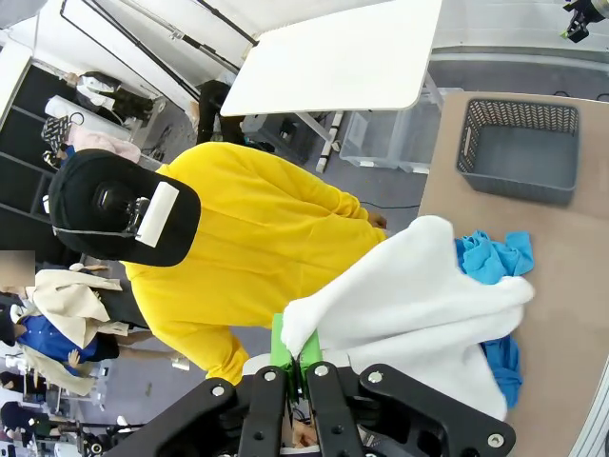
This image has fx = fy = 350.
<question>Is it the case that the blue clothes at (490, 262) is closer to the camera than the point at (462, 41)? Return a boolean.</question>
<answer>True</answer>
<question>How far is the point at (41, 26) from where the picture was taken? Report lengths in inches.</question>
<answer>About 114.4 inches</answer>
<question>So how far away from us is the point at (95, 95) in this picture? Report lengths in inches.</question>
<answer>About 173.3 inches</answer>
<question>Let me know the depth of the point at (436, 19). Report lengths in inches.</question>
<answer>About 41.7 inches</answer>
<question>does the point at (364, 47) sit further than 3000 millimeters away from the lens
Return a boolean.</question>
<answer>False</answer>
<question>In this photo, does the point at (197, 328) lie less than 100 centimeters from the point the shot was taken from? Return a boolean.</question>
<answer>True</answer>
